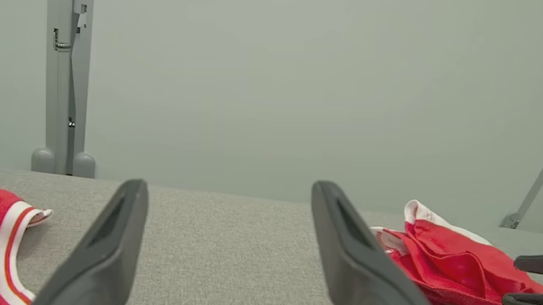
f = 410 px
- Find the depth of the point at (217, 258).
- Its depth is about 0.327m.
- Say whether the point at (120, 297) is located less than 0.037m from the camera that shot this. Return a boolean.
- false
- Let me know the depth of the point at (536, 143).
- Maybe 0.896m.
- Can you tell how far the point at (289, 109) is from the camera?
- About 0.745m from the camera.
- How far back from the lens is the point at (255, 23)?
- Depth: 0.669m.
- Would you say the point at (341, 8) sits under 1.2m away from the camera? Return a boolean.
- true
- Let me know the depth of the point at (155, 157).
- It's about 0.725m away.
